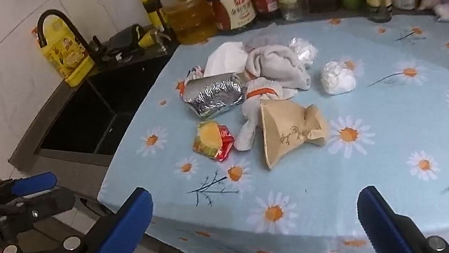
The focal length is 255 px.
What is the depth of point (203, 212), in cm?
28.6
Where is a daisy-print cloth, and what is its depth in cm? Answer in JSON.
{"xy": [400, 161], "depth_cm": 25.2}
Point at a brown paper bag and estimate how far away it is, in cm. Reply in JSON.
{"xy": [290, 127], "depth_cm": 26.5}
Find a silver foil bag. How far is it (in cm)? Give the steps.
Pixel: (215, 94)
Endpoints: (212, 76), (219, 113)
Apparent span = √((219 - 212)² + (113 - 76)²) = 38 px
True span ≈ 5.5 cm
Depth = focal length × true span / apparent span = 255 × 5.5 / 38 = 36.9 cm
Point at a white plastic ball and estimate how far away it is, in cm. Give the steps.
Pixel: (336, 78)
Endpoints: (331, 60), (342, 93)
Apparent span = √((342 - 331)² + (93 - 60)²) = 35 px
True span ≈ 4.7 cm
Depth = focal length × true span / apparent span = 255 × 4.7 / 35 = 34.2 cm
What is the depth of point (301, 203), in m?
0.260
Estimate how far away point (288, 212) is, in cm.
25.7
